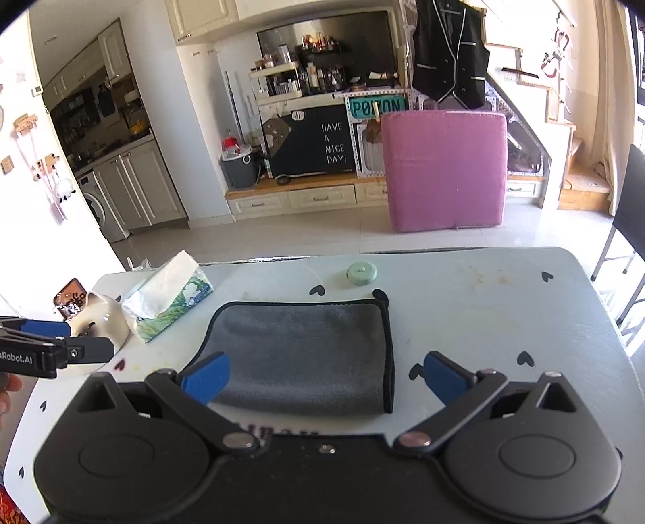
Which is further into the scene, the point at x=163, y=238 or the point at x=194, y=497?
The point at x=163, y=238

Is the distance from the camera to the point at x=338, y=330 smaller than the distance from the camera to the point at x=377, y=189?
Yes

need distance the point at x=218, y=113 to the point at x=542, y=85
Approximately 7.6 ft

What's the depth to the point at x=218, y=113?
Approximately 6.4 ft

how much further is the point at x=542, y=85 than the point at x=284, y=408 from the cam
Approximately 2.8 ft

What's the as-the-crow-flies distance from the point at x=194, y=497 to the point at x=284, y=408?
Approximately 1.1 ft

